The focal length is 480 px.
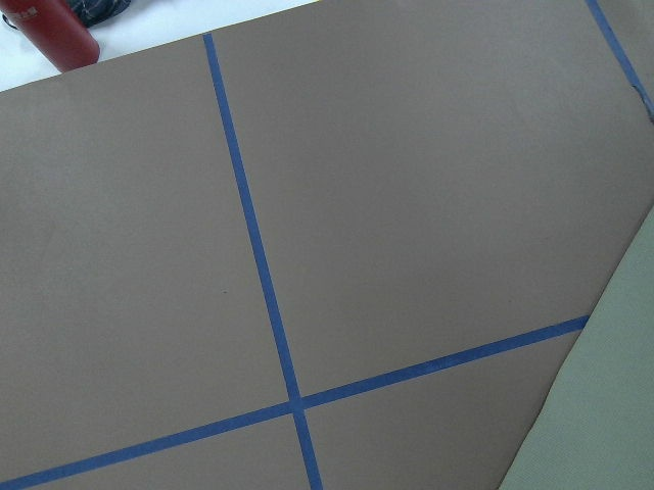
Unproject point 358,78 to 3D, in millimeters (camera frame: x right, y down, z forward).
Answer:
(31, -174, 488)

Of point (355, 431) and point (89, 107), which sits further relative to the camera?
point (89, 107)

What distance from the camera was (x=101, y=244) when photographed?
457mm

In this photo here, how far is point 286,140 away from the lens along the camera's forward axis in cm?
47.5

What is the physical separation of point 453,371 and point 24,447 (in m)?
0.38

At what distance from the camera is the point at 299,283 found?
43.6 centimetres

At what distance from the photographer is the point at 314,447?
398 millimetres

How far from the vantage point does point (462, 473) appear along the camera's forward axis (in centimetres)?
38.6

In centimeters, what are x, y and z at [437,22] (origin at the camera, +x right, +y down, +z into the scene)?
(11.6, -23.7, 50.0)

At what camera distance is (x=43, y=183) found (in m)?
0.48

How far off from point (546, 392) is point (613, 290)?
109 millimetres

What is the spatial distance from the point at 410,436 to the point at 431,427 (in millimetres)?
19

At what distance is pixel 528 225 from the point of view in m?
0.44

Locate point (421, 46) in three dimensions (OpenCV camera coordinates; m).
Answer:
(0.098, -0.209, 0.493)

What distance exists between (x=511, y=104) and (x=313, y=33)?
218mm

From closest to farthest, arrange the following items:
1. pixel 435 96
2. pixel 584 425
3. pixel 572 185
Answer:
1. pixel 584 425
2. pixel 572 185
3. pixel 435 96

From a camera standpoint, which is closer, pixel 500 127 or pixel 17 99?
pixel 500 127

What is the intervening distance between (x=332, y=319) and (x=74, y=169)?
0.993ft

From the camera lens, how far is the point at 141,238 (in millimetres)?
457

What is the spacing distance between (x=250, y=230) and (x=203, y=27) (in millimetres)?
348

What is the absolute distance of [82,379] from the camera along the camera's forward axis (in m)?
0.42

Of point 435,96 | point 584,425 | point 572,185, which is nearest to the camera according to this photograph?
point 584,425
